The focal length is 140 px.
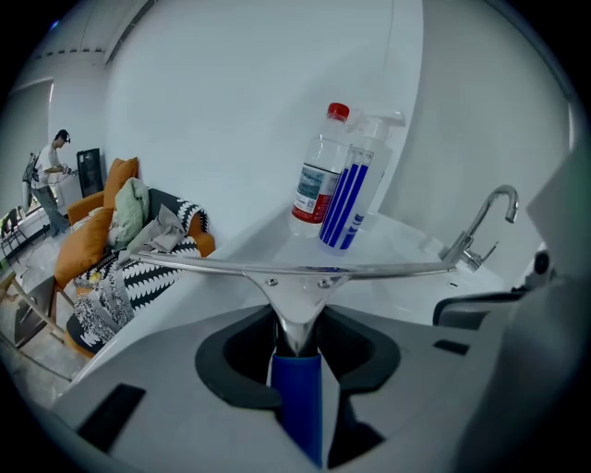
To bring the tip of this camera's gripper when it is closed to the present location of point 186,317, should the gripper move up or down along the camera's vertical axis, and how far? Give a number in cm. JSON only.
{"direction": "down", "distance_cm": 2.8}

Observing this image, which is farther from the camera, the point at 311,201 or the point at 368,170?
the point at 311,201

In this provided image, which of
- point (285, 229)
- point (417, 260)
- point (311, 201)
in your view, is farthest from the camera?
point (417, 260)

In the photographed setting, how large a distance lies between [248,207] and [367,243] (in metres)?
0.39

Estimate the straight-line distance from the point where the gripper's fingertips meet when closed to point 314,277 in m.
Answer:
0.02

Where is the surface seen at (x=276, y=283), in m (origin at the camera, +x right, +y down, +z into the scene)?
(-0.015, 0.038, 0.109)

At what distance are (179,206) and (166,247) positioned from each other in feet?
0.74

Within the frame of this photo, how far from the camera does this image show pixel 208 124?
0.37 meters

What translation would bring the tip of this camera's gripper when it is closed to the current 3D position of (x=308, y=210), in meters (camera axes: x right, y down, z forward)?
(0.014, -0.096, 0.115)

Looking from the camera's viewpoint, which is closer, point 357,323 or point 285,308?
point 357,323

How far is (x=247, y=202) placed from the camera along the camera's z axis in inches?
18.28

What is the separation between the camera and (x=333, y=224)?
0.692 feet

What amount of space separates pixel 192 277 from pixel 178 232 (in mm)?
482

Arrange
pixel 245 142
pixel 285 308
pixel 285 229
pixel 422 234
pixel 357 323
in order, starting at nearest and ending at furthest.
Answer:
pixel 357 323, pixel 285 308, pixel 285 229, pixel 422 234, pixel 245 142

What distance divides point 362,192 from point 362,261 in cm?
12.1

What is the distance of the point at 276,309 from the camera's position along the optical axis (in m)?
0.09

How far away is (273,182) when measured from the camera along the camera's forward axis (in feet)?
1.33

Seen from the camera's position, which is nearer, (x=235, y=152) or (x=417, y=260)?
(x=417, y=260)

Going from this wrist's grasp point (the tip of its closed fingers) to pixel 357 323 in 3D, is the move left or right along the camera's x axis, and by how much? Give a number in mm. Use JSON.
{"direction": "right", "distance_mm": 25}

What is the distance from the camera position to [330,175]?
0.626 ft

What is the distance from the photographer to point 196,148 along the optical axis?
0.42m

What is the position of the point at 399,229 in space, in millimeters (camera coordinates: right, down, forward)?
(284, -18, 330)

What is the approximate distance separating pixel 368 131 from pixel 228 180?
454 millimetres

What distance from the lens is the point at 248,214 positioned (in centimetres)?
48.5

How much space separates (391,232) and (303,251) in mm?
270

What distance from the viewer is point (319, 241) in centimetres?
23.9

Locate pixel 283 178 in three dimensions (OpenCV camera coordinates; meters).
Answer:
(-0.037, -0.169, 0.391)
